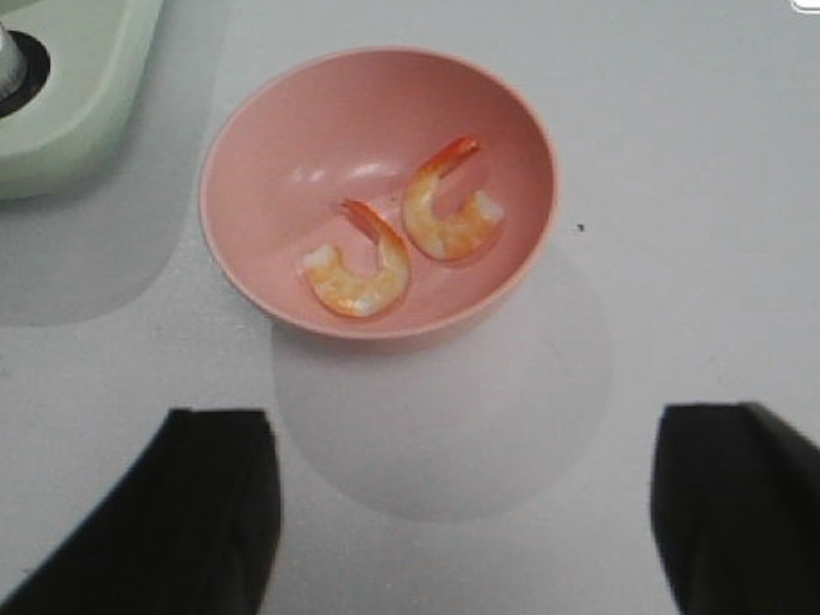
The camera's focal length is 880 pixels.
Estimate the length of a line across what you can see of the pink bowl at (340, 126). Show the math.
Real size ≈ 13.2 cm
Edge pixels: (202, 187), (554, 201)
Size in the image = √((554 − 202)² + (201 − 187)²) = 352 px
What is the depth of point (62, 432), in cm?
34.2
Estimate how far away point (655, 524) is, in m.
0.113
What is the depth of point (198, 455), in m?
0.099
